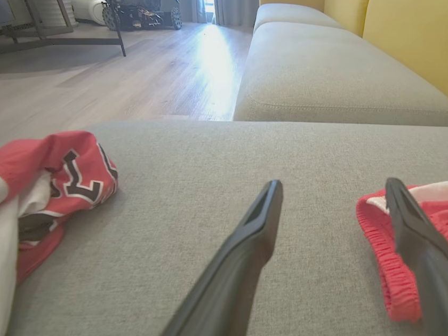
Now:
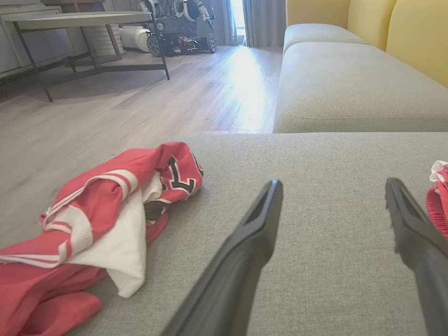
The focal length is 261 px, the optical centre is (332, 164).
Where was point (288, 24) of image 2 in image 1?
[261, 3]
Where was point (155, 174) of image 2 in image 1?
[42, 176]
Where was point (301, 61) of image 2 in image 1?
[270, 41]
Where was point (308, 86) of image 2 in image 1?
[275, 69]
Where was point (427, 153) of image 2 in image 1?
[403, 151]
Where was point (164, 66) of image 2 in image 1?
[119, 41]
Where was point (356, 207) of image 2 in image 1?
[315, 220]
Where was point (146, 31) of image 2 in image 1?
[102, 2]
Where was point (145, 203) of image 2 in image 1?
[22, 217]
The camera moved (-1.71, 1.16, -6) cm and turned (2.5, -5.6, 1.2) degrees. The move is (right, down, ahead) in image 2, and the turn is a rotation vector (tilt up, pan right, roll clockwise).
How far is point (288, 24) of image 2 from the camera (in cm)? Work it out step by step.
Match in image 1: (261, 3)
Lens distortion: small
Without the rotation = (261, 3) rotated by (-2.5, 5.6, -1.2) degrees = (286, 23)
Disparity in x = 286 - 288 = -2 px, too small to triangulate
Estimated depth ≈ 270.7 cm
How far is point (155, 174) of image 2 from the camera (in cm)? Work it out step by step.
Match in image 1: (42, 176)
Lens distortion: too large to triangulate
Estimated depth ≈ 26.1 cm
